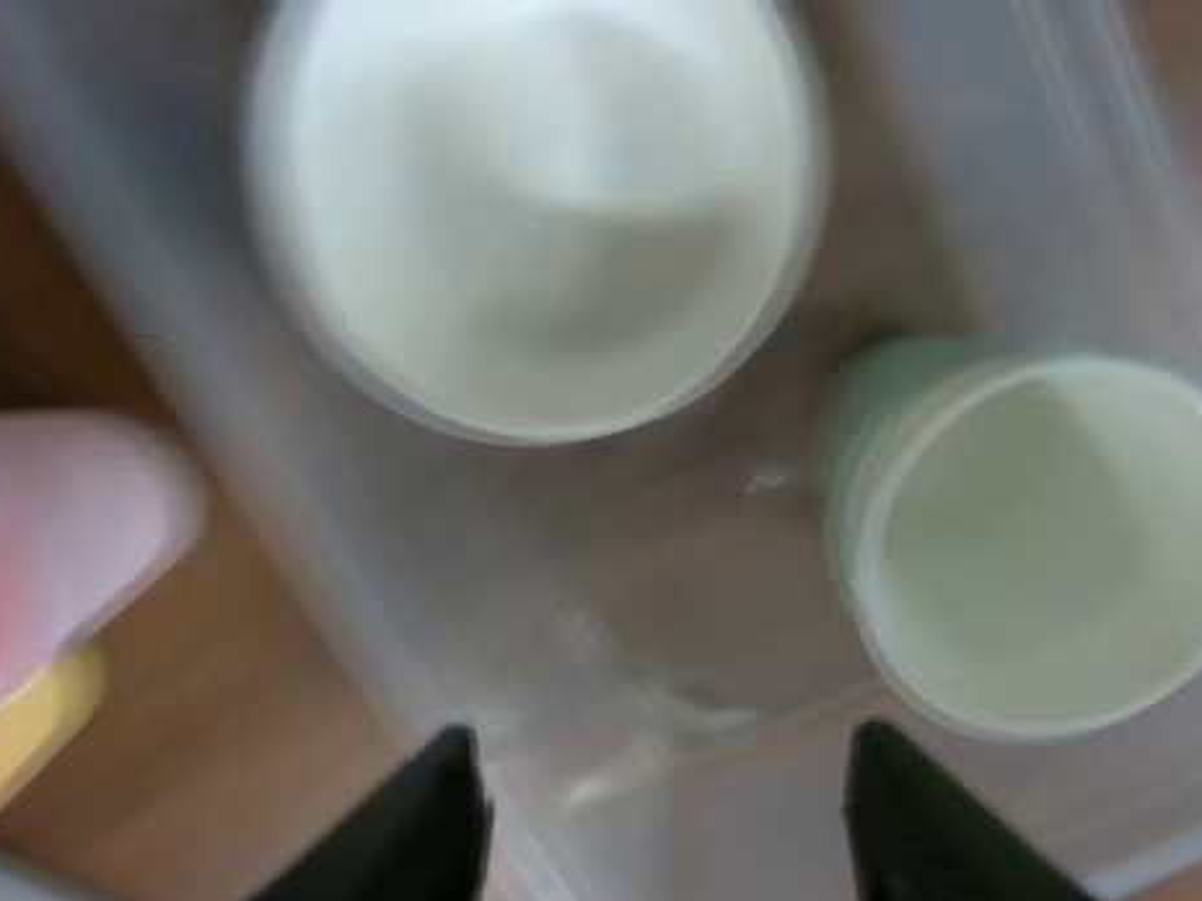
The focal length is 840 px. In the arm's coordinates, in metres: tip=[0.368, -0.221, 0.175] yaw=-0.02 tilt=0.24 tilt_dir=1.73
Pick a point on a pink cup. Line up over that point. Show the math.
Pink cup: at (19, 513)
Going straight down, the gripper lands at: (700, 451)
Gap right in the image ~ -0.162 m
Gap up in the image ~ -0.001 m
Image right, in the arm's axes = (cos(yaw), sin(yaw)) = (cos(-0.02), sin(-0.02)) = (1.000, -0.020)
Image up, in the arm's axes = (-sin(yaw), cos(yaw)) = (0.020, 1.000)
Move = gap right * image right + gap up * image up = -0.162 * (1.000, -0.020) + (-0.001) * (0.020, 1.000) = (-0.162, 0.002) m
Target = tip + move = (0.368, -0.221) + (-0.162, 0.002) = (0.206, -0.219) m
Length of the move = sqrt((-0.162)**2 + 0.002**2) = 0.162 m
Lined up already (within 0.02 m)? 0.162 >= 0.02, so no
